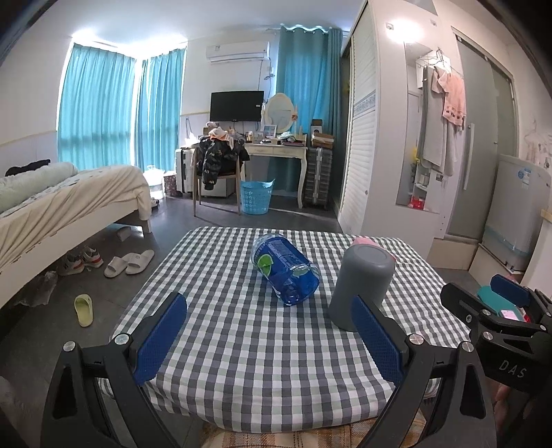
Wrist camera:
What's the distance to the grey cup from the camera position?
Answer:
~22.7 cm
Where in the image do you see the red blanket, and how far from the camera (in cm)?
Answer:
I don't see the red blanket anywhere in the frame.
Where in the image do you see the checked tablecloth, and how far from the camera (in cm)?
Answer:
column 242, row 331, 25.0 cm
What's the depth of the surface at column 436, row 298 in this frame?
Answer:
~30.0 cm
